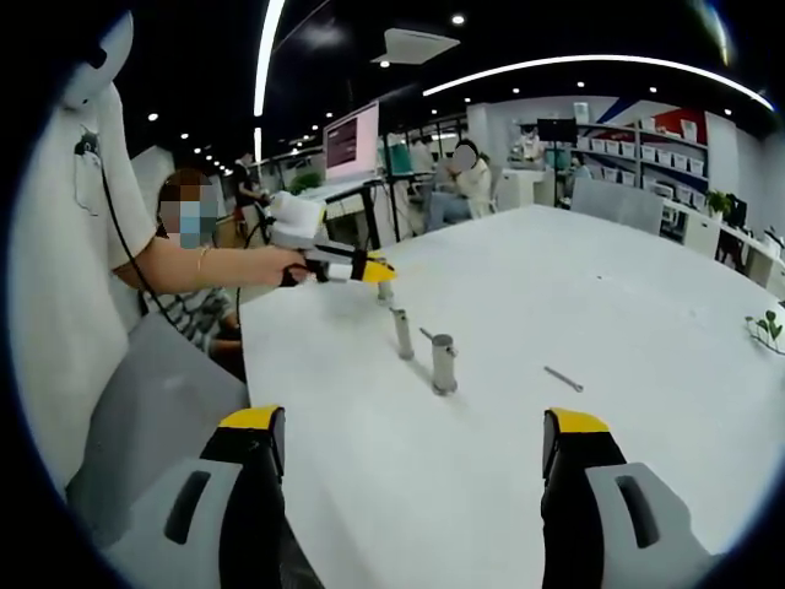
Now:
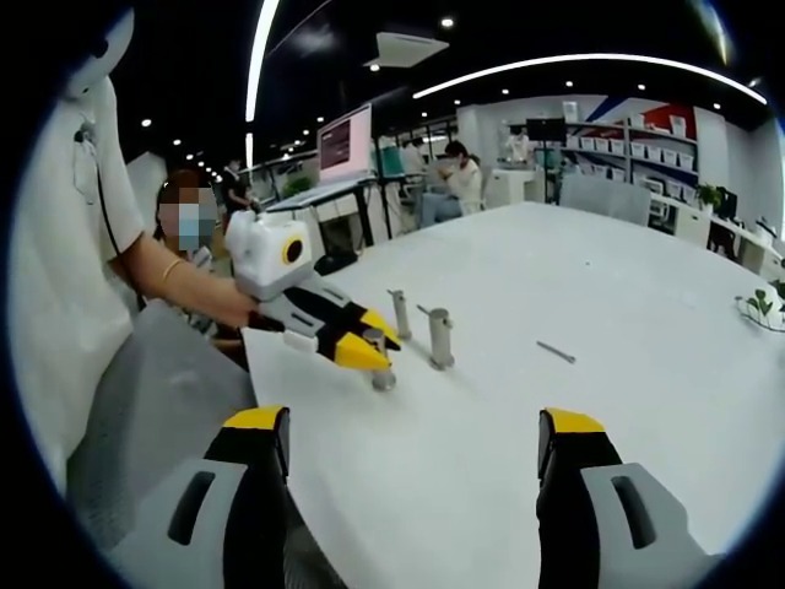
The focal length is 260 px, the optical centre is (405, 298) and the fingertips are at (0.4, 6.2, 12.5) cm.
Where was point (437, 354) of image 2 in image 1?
[439, 379]
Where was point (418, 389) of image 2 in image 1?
[419, 414]
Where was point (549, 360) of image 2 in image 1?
[556, 386]
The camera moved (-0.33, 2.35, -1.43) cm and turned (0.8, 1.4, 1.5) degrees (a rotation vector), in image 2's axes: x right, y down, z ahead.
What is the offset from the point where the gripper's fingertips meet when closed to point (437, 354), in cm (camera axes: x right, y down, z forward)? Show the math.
In image 1: (439, 379)
Lens distortion: small
Corrected for the turn = (439, 379) rotated by (-0.8, -1.4, -1.5) degrees = (435, 382)
Shift in y = 382 - 354 = 28 px
Pixels from centre = 382 - 298 = 84 px
Depth = (focal length × move down - pixels from centre × move ahead) / shift = (260 × 2.35 - 84 × (-1.43)) / 28 = (611 - (-120.12)) / 28 = 731.12 / 28 = 26.1 cm
Right of the camera = (x - centre x) × depth / focal length = (437 - 405) × 26.1 / 260 = 3.2 cm
Down from the camera = (y - centre y) × depth / focal length = (354 - 298) × 26.1 / 260 = 5.6 cm
Offset = (right, down, depth) - fingertips = (3.2, 5.6, 26.1) - (0.4, 6.2, 12.5) = (2.8, -0.6, 13.6) cm
Between the fingers? no
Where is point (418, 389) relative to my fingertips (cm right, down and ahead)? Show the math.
In image 1: (419, 414)
Lens distortion: too large to triangulate
Estimated depth ≈ 24.8 cm
Right of the camera ≈ 1.3 cm
Down from the camera ≈ 9.2 cm
Offset = (right, down, depth) - fingertips = (1.3, 9.2, 24.8) - (0.4, 6.2, 12.5) = (0.9, 3.0, 12.3) cm
Between the fingers? no
